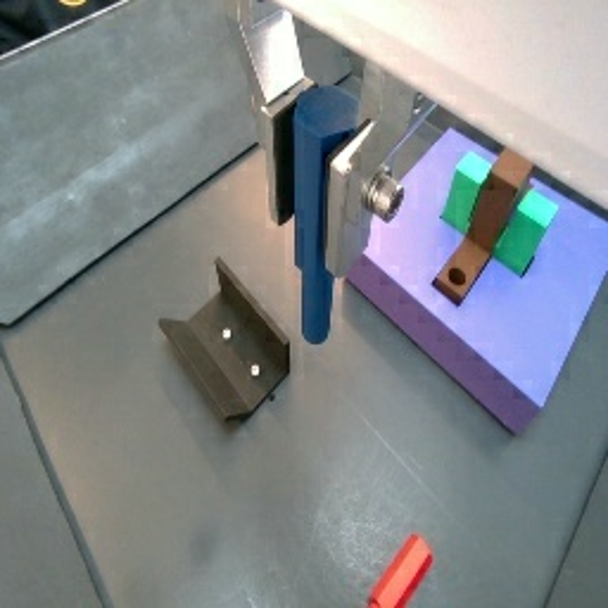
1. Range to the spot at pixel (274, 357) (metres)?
roughly 0.41 metres
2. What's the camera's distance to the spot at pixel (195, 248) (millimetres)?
roughly 502 millimetres
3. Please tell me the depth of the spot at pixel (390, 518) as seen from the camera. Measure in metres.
roughly 0.34 metres
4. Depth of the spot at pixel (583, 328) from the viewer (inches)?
roughly 17 inches
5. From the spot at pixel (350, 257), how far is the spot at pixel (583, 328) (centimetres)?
roughly 43 centimetres
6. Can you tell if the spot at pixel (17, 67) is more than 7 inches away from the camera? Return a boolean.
true
